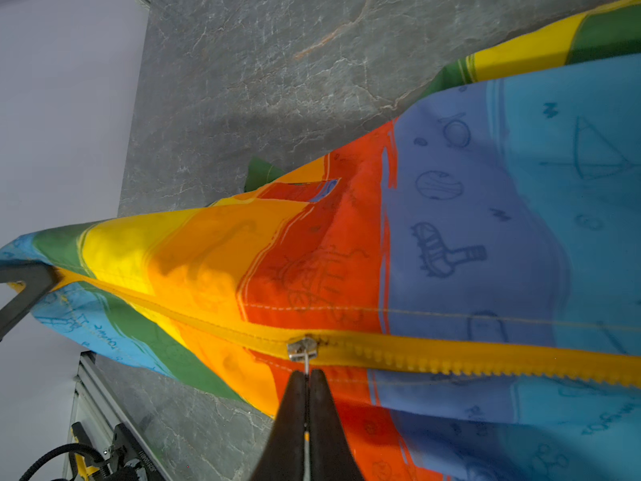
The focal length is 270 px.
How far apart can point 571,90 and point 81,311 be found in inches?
12.61

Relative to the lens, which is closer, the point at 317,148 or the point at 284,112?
the point at 317,148

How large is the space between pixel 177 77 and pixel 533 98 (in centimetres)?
47.7

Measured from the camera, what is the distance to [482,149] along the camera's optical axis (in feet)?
0.44

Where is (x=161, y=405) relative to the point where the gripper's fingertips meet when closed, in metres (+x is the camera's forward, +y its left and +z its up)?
(0.290, 0.226, -0.177)

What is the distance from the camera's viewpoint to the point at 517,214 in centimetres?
11.4

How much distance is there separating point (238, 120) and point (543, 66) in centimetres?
29.4

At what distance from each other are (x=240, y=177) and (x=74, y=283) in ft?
0.61

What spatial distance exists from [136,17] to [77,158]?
29.6 cm

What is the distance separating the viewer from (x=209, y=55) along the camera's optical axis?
0.37 metres

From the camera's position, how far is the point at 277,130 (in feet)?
0.96

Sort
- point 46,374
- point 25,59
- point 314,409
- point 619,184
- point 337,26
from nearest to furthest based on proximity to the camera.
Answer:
point 314,409
point 619,184
point 337,26
point 25,59
point 46,374

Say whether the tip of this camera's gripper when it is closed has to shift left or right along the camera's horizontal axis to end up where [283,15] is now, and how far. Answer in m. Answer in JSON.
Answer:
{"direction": "left", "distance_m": 0.036}

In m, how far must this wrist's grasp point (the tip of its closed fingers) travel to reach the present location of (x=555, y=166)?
0.13

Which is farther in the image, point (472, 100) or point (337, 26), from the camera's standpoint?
point (337, 26)

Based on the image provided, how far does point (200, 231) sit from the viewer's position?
0.460 feet

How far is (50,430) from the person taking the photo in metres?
0.54

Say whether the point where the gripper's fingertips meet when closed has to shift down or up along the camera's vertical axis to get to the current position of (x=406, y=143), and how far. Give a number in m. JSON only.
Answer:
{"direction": "up", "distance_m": 0.096}

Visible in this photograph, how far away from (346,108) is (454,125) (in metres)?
0.13

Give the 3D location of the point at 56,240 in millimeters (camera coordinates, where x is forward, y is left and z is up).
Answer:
(167, 174, 0)

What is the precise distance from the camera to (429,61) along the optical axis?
21.2 centimetres

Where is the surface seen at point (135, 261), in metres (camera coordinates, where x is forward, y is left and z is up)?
(0.134, 0.096, -0.010)

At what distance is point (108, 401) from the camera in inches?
18.76

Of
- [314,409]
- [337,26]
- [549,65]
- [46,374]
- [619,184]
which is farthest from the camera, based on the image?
[46,374]

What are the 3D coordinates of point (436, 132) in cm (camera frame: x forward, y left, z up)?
(14.3, -6.0, 5.3)

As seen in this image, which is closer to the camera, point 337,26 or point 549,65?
point 549,65

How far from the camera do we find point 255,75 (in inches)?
12.50
